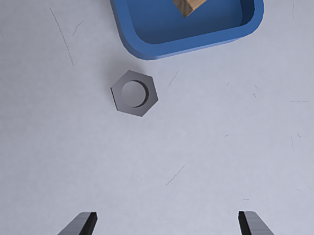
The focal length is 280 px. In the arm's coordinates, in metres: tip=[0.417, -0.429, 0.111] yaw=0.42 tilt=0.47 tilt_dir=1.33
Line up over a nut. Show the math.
Nut: pixel (148, 89)
Where the gripper would land: (147, 179)
Error right in the image ~ 0.000 m
Error up in the image ~ 0.061 m
Image right, in the arm's axes = (cos(yaw), sin(yaw)) = (cos(0.42), sin(0.42)) = (0.913, 0.408)
Image up, in the arm's axes = (-sin(yaw), cos(yaw)) = (-0.408, 0.913)
Move = error right * image right + error up * image up = 0.000 * (0.913, 0.408) + 0.061 * (-0.408, 0.913) = (-0.025, 0.056) m
Goal = tip + move = (0.417, -0.429) + (-0.025, 0.056) = (0.392, -0.373) m
Length of the move = sqrt((-0.025)**2 + 0.056**2) = 0.061 m
Lined up already (within 0.02 m)? 0.061 >= 0.02, so no
